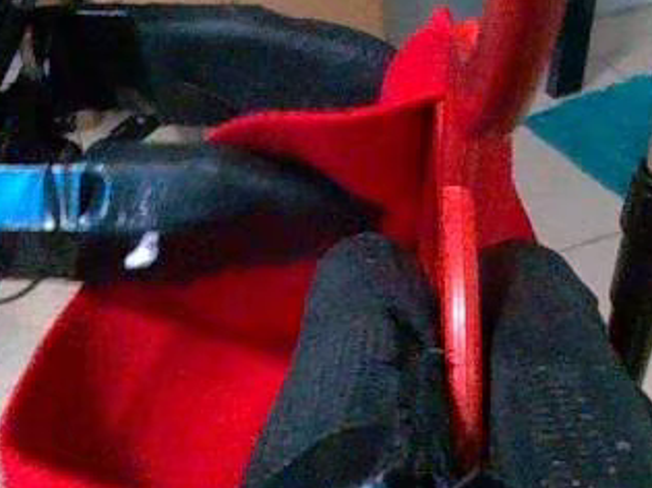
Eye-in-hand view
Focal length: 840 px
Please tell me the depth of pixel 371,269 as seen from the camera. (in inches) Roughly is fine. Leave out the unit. 3
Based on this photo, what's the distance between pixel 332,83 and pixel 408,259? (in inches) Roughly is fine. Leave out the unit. 4
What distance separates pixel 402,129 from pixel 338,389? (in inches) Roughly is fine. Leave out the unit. 2
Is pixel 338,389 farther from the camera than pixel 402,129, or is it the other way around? pixel 402,129
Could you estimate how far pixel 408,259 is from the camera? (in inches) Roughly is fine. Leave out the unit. 3
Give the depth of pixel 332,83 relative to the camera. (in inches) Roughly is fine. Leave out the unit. 6
